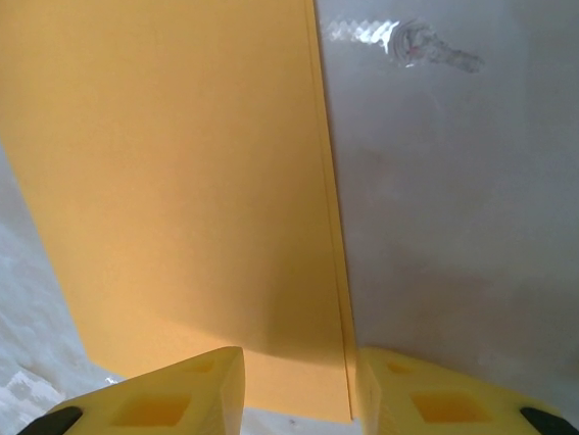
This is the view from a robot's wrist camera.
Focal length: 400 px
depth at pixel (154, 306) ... 0.114 m
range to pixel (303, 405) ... 0.104 m
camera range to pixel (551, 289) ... 0.066 m
